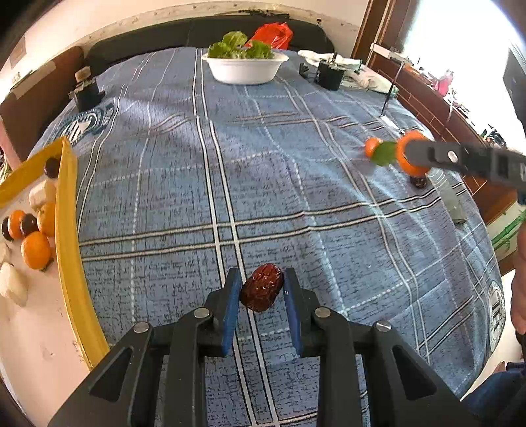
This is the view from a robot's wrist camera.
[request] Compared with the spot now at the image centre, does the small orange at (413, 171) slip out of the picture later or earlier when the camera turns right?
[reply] later
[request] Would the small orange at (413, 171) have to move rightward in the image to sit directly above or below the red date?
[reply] no
